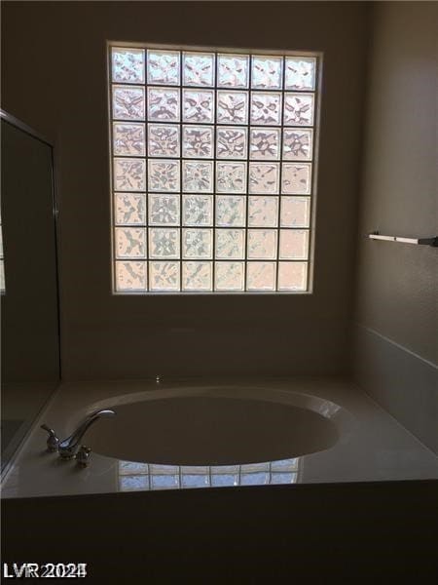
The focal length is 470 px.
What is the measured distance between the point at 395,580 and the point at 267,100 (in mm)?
2091

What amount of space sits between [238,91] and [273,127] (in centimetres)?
24

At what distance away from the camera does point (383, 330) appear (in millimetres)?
2068

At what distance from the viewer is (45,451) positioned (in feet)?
5.49

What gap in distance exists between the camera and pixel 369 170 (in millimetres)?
2219

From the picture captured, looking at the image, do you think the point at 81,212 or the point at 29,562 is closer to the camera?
the point at 29,562

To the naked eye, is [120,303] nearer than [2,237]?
No

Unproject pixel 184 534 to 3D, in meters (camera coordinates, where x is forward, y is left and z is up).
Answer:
(1.47, 0.11, -0.76)

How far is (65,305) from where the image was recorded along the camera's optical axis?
2.30 m

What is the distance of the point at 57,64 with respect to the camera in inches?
83.7

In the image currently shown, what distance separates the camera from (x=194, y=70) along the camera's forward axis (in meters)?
2.26

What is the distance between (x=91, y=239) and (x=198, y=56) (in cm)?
102

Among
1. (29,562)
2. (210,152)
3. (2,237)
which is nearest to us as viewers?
(29,562)

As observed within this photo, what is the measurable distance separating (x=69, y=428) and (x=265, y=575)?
36.4 inches

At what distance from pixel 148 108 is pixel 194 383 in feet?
4.50

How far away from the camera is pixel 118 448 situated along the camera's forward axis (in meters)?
2.11

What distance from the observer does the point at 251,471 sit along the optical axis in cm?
155

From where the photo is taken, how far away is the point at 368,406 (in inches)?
82.4

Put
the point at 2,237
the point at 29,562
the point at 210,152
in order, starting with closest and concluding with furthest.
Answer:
the point at 29,562
the point at 2,237
the point at 210,152

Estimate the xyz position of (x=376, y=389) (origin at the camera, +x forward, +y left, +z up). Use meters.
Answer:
(2.14, -0.72, -0.44)

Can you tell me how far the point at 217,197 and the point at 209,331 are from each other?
2.24ft

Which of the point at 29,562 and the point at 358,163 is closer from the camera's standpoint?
the point at 29,562

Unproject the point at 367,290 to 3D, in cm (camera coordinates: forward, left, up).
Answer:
(224, -72, 1)
